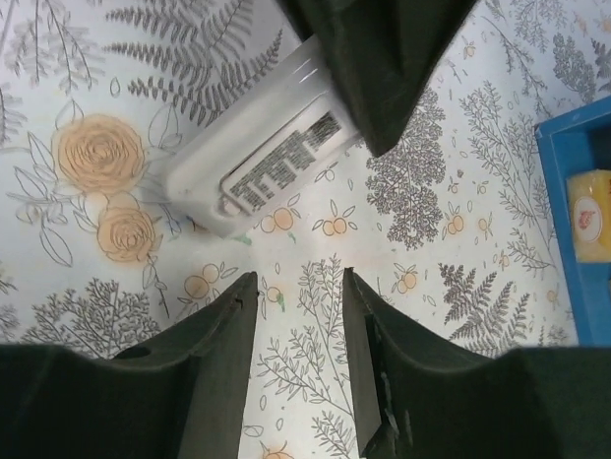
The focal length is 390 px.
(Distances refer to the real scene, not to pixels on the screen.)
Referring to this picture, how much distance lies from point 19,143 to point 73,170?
25 mm

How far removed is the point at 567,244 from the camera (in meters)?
0.309

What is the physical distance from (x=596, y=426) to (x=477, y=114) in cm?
30.6

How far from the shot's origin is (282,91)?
14.5 centimetres

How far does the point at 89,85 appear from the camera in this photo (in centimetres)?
18.9

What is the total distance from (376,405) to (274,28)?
0.737ft

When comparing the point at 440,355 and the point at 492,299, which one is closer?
the point at 440,355

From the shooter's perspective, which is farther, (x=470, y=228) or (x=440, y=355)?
(x=470, y=228)

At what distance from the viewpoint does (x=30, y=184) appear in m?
0.174

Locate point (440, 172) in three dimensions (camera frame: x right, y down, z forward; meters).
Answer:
(0.095, -0.040, 0.273)

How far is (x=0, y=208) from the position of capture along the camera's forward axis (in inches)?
6.63

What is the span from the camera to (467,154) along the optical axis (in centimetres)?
28.7

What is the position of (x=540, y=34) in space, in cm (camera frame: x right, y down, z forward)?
(20.9, -17.3, 34.2)

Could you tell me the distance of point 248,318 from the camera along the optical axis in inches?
4.92

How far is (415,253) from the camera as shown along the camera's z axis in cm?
25.6

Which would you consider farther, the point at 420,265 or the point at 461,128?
the point at 461,128

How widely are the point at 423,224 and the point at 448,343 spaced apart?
0.620 feet

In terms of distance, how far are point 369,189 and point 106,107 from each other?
6.10 inches

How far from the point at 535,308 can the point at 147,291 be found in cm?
27.9

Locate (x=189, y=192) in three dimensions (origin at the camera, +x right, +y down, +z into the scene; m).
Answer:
(-0.047, -0.015, 0.157)

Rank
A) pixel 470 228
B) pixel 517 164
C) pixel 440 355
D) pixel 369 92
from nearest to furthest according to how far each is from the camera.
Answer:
1. pixel 440 355
2. pixel 369 92
3. pixel 470 228
4. pixel 517 164

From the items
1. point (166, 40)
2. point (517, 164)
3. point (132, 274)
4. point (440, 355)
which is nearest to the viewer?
point (440, 355)

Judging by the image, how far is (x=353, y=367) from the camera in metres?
0.119
